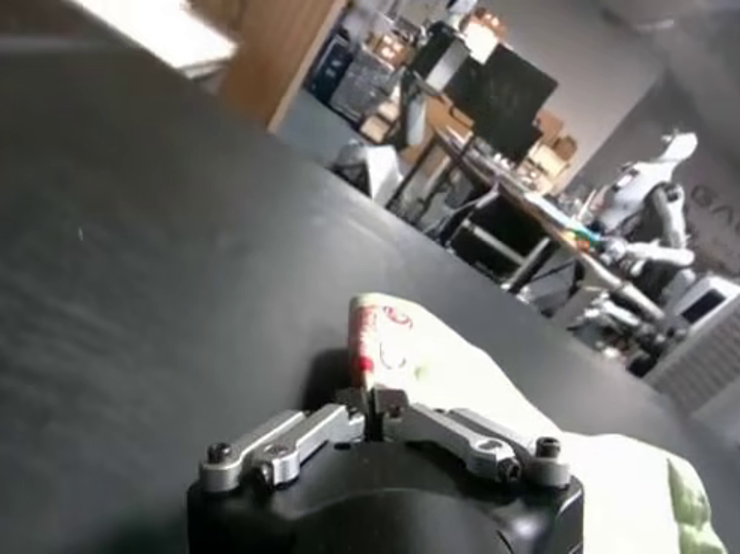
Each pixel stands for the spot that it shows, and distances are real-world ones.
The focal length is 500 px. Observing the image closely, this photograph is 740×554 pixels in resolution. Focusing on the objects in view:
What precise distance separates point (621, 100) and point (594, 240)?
20.824ft

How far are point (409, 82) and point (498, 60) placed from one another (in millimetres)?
1584

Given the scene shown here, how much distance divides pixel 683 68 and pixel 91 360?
8042 millimetres

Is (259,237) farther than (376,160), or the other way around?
(376,160)

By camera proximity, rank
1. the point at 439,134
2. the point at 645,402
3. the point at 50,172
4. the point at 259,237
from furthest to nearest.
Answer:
the point at 439,134
the point at 645,402
the point at 259,237
the point at 50,172

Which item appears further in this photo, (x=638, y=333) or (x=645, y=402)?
(x=638, y=333)

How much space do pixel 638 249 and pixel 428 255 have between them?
8.055 ft

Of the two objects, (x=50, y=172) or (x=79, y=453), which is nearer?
(x=79, y=453)

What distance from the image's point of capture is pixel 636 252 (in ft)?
8.573

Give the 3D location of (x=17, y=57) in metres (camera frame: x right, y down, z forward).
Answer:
(-0.241, -0.150, 0.326)

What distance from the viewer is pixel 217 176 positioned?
0.374 m

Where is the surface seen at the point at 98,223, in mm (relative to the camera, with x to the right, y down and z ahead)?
(-134, -26, 238)

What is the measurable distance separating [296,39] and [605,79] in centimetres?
747.9

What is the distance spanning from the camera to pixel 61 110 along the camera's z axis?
306 millimetres

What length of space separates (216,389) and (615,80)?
8.279 meters

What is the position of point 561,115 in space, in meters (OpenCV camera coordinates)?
(2.799, -2.370, 7.369)

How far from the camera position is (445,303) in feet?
1.536

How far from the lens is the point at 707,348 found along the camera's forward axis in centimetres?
146.4

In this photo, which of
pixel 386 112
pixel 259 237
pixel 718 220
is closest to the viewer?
pixel 259 237

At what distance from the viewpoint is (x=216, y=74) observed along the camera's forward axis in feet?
3.397

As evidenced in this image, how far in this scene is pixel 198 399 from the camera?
7.53 inches

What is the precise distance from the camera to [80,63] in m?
0.385

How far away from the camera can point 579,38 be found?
7.047m
